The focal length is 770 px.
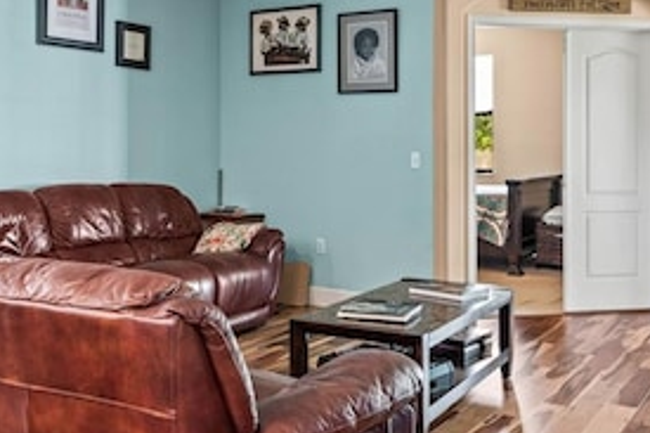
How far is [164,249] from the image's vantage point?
5.26m

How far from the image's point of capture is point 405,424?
2130mm

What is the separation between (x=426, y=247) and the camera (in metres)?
5.46

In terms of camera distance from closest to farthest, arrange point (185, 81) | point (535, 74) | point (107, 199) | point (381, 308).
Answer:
point (381, 308), point (107, 199), point (185, 81), point (535, 74)

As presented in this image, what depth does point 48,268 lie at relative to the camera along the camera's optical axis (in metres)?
1.79

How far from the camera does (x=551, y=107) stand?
828 cm

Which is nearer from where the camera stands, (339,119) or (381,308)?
(381,308)

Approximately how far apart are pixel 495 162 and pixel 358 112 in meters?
3.33

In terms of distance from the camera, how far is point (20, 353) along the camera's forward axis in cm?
176

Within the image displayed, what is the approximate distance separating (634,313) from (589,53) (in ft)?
6.34

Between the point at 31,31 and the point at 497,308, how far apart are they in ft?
10.9

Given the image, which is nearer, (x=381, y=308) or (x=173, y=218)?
(x=381, y=308)

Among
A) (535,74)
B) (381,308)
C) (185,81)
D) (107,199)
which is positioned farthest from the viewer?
(535,74)

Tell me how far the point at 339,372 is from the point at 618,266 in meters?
4.27

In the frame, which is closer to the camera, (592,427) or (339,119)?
(592,427)

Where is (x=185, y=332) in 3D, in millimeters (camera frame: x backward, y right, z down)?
(-1567, -280, 228)

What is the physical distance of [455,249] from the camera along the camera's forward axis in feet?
17.7

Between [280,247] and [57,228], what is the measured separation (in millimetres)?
1418

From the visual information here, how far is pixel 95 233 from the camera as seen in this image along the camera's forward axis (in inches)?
190

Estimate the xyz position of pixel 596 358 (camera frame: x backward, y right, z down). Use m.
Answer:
(-4.54, 1.57, 0.80)

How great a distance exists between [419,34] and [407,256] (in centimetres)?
159

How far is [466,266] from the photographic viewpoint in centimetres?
545

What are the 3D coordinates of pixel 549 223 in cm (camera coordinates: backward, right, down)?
(-702, 204, 4)
